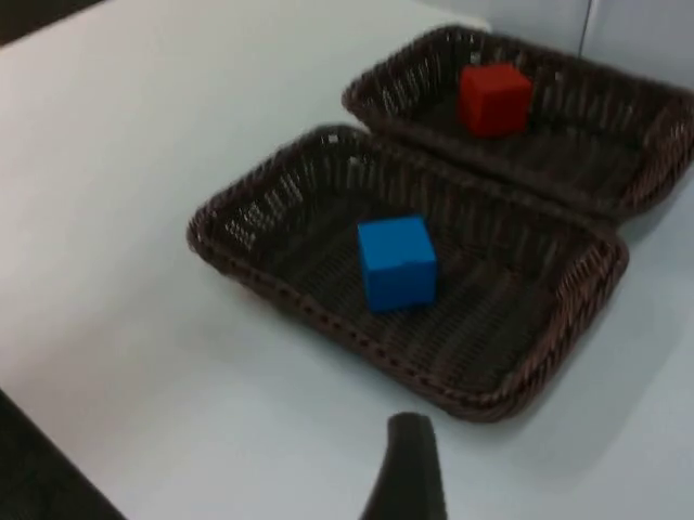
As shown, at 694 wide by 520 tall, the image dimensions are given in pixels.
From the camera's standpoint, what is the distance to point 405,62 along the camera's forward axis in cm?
65.2

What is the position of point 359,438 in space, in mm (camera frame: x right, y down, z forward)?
(9, 106, 439)

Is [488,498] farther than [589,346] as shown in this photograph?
No

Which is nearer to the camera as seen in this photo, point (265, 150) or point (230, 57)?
point (265, 150)

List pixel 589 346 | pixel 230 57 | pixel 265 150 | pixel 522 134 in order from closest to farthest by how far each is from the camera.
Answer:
pixel 589 346 < pixel 522 134 < pixel 265 150 < pixel 230 57

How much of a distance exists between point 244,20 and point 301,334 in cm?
55.5

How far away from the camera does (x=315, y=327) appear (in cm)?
44.9

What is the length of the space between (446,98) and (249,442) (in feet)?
1.391

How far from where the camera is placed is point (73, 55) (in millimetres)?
846

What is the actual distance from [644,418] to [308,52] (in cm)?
58.2

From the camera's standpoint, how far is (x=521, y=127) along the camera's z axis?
0.634 metres

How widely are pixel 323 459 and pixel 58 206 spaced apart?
0.379m

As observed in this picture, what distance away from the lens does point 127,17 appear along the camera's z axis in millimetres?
912

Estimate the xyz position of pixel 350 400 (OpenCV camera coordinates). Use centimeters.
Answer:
(0.4, 8.5, 46.0)

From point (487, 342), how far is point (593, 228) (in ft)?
0.362

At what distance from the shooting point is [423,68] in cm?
67.2

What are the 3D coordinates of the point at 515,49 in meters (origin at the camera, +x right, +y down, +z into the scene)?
(0.166, -0.224, 0.650)

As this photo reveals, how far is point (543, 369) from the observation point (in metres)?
0.393

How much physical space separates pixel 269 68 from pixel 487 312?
45.5 centimetres

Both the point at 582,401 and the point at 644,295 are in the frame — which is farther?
the point at 644,295

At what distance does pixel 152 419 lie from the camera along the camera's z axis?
46.1 centimetres

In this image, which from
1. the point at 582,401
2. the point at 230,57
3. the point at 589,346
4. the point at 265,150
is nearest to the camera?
the point at 582,401

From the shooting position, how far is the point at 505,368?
45.3 cm
